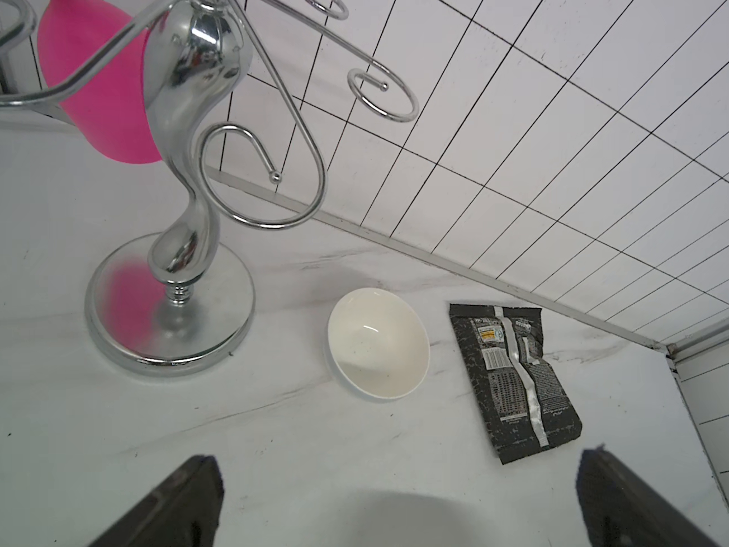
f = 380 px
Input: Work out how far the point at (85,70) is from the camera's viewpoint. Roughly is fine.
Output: Its depth is about 14cm.
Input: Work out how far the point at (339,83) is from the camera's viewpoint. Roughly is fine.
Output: Its depth is about 44cm.
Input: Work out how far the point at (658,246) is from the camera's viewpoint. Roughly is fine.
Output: Its depth is about 58cm.
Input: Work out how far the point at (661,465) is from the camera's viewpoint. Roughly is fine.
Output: Its depth is about 57cm.
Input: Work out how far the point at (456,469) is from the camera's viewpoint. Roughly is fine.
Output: Its depth is about 43cm.
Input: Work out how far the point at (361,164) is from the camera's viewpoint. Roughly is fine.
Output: Its depth is about 52cm.
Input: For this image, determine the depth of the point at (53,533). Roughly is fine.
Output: About 29cm.
